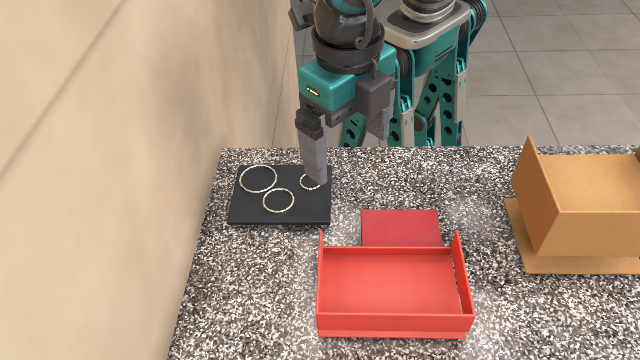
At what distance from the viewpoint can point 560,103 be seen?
2129 mm

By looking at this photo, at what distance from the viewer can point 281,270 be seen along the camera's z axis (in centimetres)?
53.3

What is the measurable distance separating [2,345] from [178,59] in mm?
342

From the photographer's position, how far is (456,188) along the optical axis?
1.989ft

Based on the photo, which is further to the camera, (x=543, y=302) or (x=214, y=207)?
(x=214, y=207)

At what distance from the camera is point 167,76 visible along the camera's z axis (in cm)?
47.3

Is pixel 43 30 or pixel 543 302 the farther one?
pixel 543 302

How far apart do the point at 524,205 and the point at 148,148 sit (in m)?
0.405

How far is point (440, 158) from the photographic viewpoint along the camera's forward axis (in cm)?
64.6

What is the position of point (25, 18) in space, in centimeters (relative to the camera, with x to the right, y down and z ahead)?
(-17.0, -9.3, 26.4)

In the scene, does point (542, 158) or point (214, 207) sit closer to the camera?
point (542, 158)

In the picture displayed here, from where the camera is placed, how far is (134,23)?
400 mm

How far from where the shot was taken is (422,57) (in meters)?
0.948

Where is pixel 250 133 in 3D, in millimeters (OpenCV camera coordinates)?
(-134, -90, 882)

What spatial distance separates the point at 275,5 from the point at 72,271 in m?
1.036

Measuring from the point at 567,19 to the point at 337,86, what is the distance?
9.051 ft

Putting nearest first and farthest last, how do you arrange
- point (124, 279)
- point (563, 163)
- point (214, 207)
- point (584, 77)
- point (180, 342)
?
1. point (124, 279)
2. point (180, 342)
3. point (563, 163)
4. point (214, 207)
5. point (584, 77)

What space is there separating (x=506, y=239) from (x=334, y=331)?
239 mm

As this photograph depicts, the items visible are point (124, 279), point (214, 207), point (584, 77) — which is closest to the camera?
point (124, 279)

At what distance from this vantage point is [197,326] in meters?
0.490

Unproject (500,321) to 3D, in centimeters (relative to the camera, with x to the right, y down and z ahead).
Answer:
(18.9, 14.9, 47.9)

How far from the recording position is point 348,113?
0.460m

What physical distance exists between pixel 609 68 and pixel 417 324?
2409 mm
